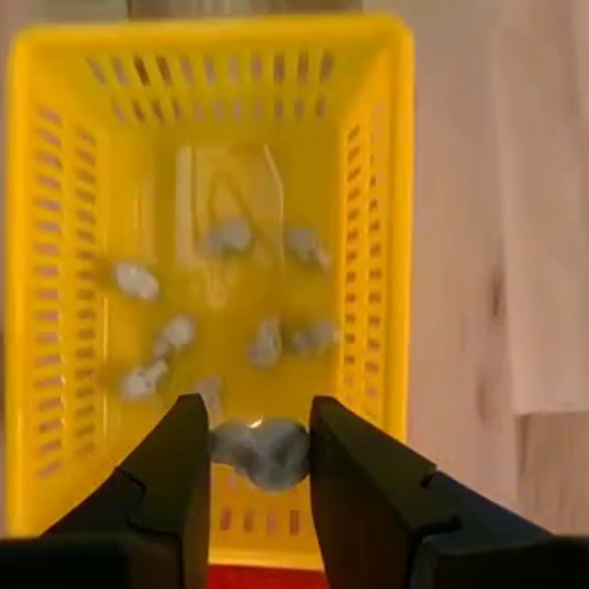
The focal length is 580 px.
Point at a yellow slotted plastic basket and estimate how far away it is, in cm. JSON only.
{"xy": [190, 124], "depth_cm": 20.9}
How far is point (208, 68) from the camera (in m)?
0.18
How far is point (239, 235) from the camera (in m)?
0.21
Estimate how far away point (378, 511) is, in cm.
6.8
